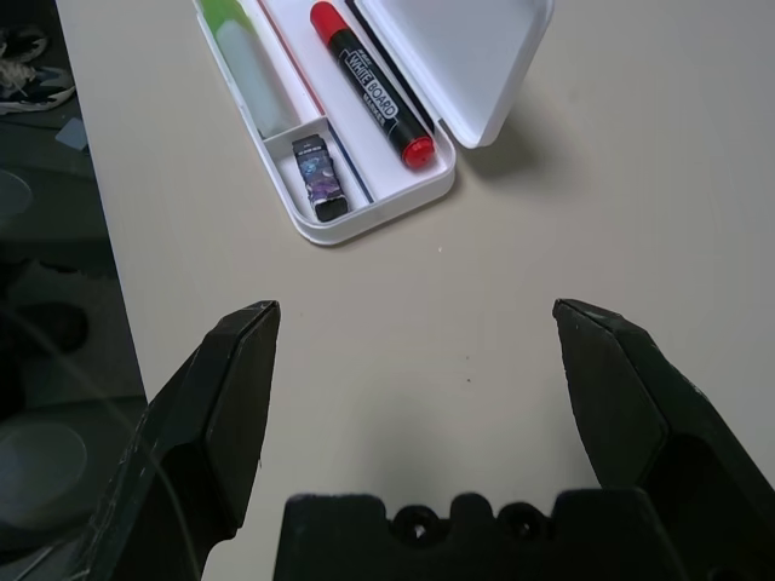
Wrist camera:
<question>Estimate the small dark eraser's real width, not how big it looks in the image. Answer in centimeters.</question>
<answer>1.5 centimetres</answer>
